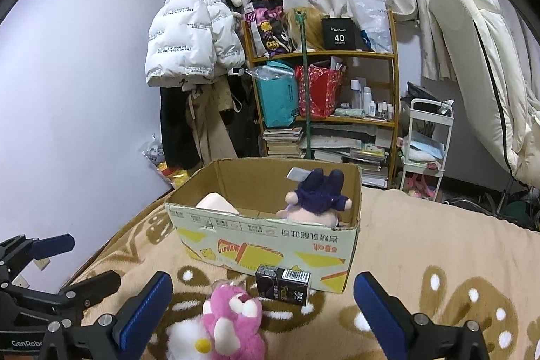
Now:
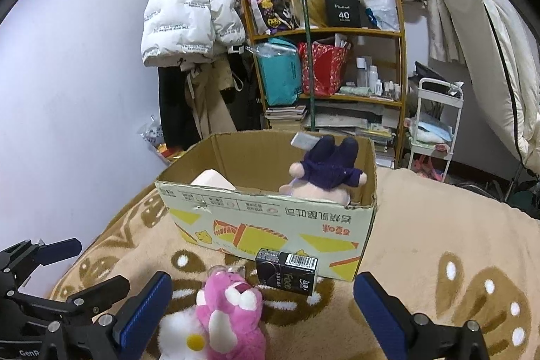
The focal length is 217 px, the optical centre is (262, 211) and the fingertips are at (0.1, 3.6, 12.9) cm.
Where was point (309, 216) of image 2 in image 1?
[302, 236]
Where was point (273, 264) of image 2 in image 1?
[271, 278]
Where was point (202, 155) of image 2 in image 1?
[205, 179]
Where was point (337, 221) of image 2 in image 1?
[326, 241]
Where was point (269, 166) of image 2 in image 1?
[267, 191]
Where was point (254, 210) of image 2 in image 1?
[255, 231]
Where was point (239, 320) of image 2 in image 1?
[242, 326]
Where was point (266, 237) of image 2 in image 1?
[265, 255]
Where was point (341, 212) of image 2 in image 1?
[329, 233]
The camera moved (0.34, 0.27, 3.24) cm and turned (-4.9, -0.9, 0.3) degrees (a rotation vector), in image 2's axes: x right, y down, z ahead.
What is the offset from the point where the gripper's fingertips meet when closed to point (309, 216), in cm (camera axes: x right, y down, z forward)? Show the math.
Same point in image 1: (302, 236)
Lens distortion: small
Without the rotation = (302, 236) rotated by (4.9, 0.9, -0.3) degrees = (305, 217)
Parallax in x = 305 - 309 = -4 px, too small to triangulate
Depth by eye ≈ 17.8 cm
Right of the camera = (x - centre x) * depth / focal length = (309 - 262) * 17.8 / 217 = 3.9 cm
Down from the camera = (y - centre y) * depth / focal length = (216 - 211) * 17.8 / 217 = 0.4 cm
Offset = (right, down, depth) - fingertips = (3.9, 0.4, 17.8) - (0.1, 3.6, 12.9) = (3.8, -3.2, 4.9) cm
If I closed now, would that point be between the fingertips? no
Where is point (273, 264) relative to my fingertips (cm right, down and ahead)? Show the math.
Same point in image 1: (271, 278)
Lens distortion: small
Without the rotation = (271, 278) rotated by (4.9, 0.9, -0.3) degrees = (274, 258)
Parallax in y = 258 - 264 = -6 px, too small to triangulate
Depth by eye ≈ 21.3 cm
Right of the camera = (x - centre x) * depth / focal length = (273 - 262) * 21.3 / 217 = 1.1 cm
Down from the camera = (y - centre y) * depth / focal length = (264 - 211) * 21.3 / 217 = 5.2 cm
Offset = (right, down, depth) - fingertips = (1.1, 5.2, 21.3) - (0.1, 3.6, 12.9) = (1.0, 1.6, 8.4) cm
If I closed now, would that point be between the fingertips? no
